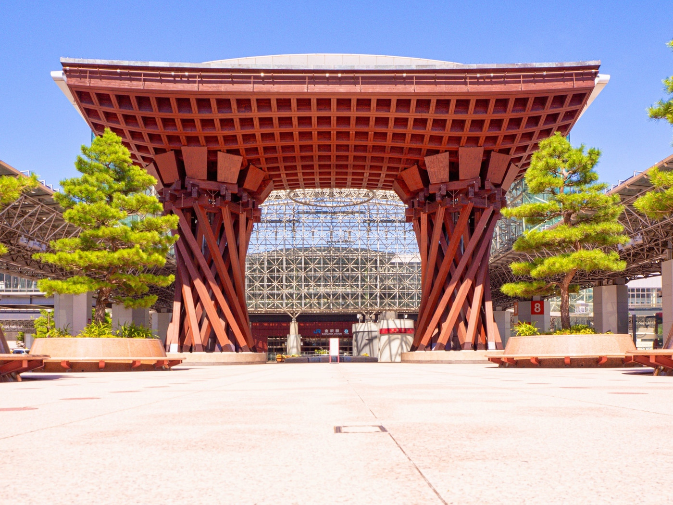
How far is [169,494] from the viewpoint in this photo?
2502mm

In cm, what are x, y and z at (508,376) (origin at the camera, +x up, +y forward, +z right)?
(-268, 1368, 372)

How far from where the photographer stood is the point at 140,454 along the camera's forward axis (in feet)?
11.2

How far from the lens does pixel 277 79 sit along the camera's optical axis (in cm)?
2794

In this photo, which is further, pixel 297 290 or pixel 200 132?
pixel 297 290

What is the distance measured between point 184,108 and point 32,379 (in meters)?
18.0

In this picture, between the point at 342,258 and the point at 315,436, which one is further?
the point at 342,258

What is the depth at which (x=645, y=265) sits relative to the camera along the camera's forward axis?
4566cm

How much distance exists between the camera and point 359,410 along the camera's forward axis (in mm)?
5965

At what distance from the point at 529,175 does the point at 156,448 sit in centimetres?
1950

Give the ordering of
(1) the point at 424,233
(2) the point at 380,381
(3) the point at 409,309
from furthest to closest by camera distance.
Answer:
1. (3) the point at 409,309
2. (1) the point at 424,233
3. (2) the point at 380,381

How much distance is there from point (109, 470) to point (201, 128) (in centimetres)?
2791

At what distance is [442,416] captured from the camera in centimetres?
520

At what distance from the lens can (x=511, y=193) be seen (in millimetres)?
56594

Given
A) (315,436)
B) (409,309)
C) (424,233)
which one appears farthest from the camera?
(409,309)

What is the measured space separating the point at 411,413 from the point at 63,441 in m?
2.85

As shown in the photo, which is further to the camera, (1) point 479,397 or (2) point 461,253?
(2) point 461,253

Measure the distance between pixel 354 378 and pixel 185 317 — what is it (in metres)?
19.8

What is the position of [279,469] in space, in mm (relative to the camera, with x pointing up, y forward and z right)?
(-1027, 2996, -272)

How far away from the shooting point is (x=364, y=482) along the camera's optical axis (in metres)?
2.71

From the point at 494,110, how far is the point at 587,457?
27.8m

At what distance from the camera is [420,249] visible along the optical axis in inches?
1346

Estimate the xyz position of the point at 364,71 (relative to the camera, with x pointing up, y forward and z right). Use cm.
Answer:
(802, 2808, 123)
